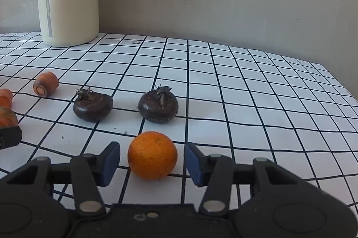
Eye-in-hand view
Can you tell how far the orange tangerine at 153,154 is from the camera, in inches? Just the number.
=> 5.9
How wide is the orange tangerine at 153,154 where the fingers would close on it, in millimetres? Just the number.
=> 38
